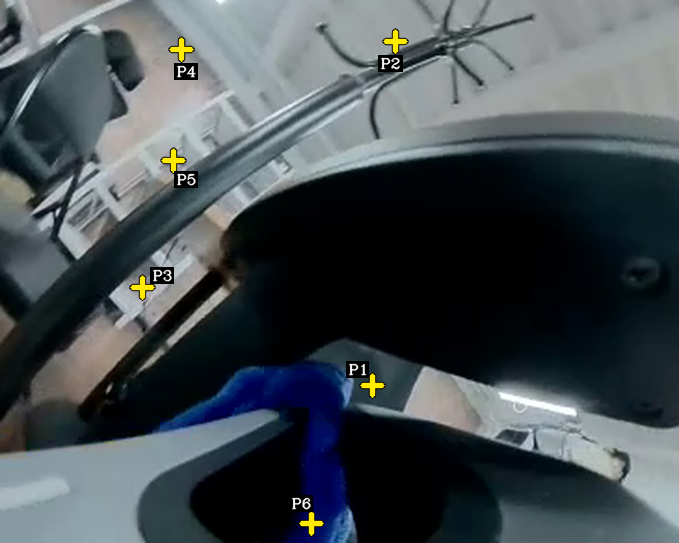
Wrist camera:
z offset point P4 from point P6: 7.8 feet
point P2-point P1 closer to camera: Point P1
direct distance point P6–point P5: 9.8 feet
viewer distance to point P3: 7.2 feet
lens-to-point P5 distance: 7.7 feet
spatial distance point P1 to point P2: 8.7 feet
